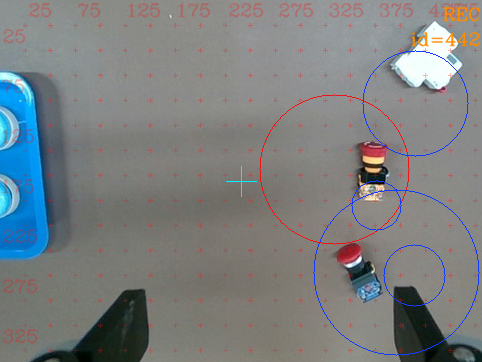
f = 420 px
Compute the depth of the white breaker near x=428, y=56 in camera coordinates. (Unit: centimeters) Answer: 53.5 centimeters
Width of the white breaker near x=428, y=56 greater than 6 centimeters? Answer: yes
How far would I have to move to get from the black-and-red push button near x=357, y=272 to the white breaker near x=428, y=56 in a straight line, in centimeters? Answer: 31.1 centimeters
